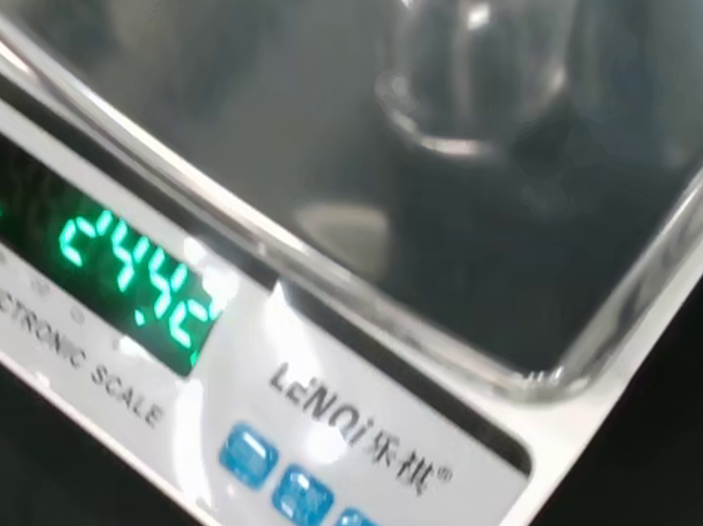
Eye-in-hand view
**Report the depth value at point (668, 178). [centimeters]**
about 18.0 cm

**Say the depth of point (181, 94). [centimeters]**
about 19.1 cm

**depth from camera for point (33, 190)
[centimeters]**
about 22.5 cm

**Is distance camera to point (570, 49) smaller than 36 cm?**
yep

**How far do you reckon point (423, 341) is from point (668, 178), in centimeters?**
about 5.8 cm

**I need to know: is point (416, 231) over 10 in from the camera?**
nope

